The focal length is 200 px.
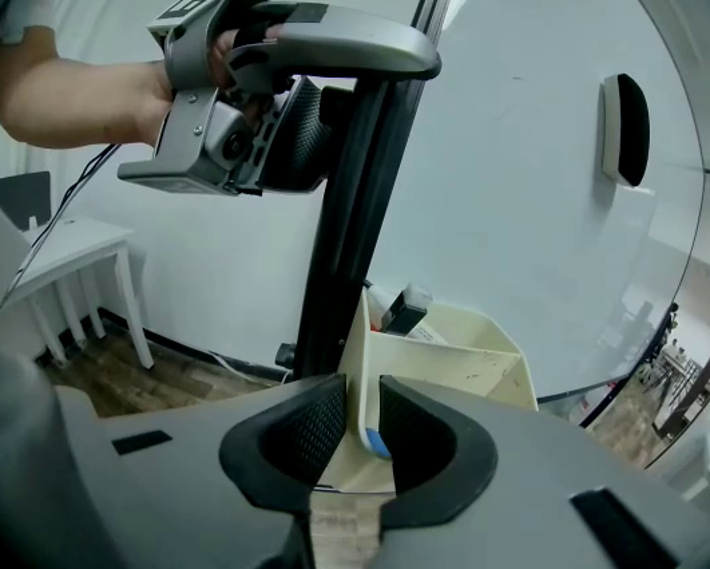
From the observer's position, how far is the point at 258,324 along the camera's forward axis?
90.3 cm

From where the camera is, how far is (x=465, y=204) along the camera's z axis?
62.8 centimetres

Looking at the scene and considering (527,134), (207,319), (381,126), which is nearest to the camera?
(381,126)

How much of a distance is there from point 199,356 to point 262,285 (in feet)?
2.279

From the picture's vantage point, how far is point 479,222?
649 mm

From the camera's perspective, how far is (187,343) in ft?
3.274

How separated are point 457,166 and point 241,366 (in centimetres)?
137.9

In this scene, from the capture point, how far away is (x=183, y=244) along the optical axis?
752mm

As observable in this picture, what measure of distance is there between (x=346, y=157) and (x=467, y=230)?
2.315ft

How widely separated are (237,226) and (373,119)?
792 millimetres

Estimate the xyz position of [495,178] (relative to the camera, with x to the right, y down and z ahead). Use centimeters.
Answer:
(51.5, -38.9, 59.1)

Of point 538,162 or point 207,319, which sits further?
point 207,319

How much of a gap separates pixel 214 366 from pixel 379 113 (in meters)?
1.374

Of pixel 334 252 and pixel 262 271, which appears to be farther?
pixel 262 271

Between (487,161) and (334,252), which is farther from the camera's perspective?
(487,161)

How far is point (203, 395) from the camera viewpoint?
87.1cm

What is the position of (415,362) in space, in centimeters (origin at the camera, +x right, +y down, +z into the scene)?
(4.4, 5.8, 14.2)

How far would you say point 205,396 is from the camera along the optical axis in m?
0.868

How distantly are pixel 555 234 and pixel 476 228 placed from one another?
1.451 ft

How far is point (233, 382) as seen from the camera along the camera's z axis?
991 millimetres

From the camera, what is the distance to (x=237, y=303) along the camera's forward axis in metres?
0.858

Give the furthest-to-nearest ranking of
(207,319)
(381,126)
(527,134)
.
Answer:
(207,319), (527,134), (381,126)

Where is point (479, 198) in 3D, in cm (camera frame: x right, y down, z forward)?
(44.8, -30.9, 61.9)
